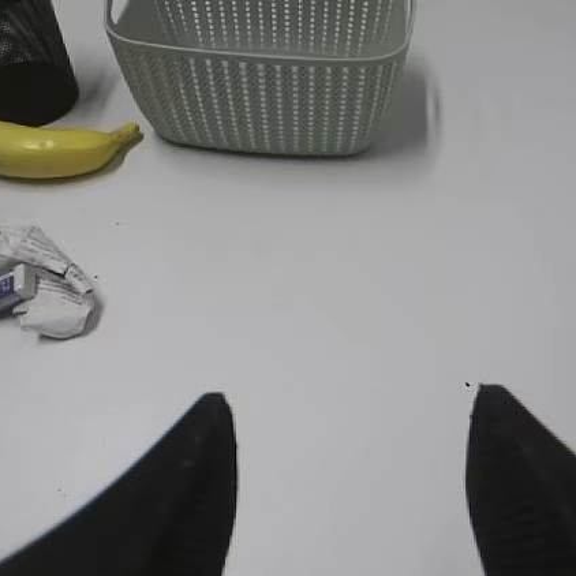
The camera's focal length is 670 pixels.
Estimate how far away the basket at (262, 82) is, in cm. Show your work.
True size ≈ 18.2 cm
Edges: (124, 78), (397, 78)
Size in pixels = 397 − 124 = 273 px
Depth = focal length × true size ÷ size in pixels = 670 × 18.2 ÷ 273 = 44.7 cm
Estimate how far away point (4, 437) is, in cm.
35.0
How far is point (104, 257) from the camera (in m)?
0.427
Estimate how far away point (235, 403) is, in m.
0.367
